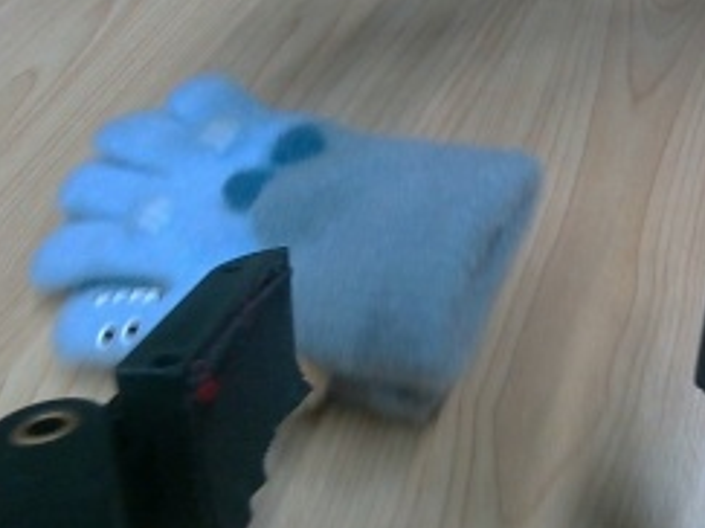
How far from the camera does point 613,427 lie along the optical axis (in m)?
0.125

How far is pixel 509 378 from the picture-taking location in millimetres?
138

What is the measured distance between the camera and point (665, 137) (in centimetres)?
16.9

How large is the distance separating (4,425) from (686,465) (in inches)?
4.53

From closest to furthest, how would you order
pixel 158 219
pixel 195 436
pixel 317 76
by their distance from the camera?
pixel 195 436 → pixel 158 219 → pixel 317 76

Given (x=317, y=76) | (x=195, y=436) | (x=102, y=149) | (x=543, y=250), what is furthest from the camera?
(x=317, y=76)

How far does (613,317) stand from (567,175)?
4.7 cm

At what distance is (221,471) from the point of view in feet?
0.247

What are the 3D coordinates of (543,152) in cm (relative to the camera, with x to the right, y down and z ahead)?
(5.5, -3.2, 17.6)

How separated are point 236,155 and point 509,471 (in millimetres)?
111

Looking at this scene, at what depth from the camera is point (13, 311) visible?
187mm

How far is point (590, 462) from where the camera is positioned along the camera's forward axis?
123 millimetres

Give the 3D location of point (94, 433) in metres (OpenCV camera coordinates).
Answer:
(-0.026, 0.018, 0.069)

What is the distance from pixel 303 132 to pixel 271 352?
10.2 cm

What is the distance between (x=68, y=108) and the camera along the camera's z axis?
242 mm

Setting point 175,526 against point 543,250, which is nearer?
point 175,526

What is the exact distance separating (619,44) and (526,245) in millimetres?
87

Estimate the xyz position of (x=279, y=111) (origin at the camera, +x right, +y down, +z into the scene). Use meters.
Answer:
(-0.023, -0.050, 0.214)

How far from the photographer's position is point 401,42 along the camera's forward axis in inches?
8.72

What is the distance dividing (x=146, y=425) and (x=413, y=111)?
150 millimetres

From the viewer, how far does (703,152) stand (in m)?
0.163

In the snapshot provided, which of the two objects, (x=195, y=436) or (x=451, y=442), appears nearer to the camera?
(x=195, y=436)

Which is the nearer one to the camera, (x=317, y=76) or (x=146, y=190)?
(x=146, y=190)
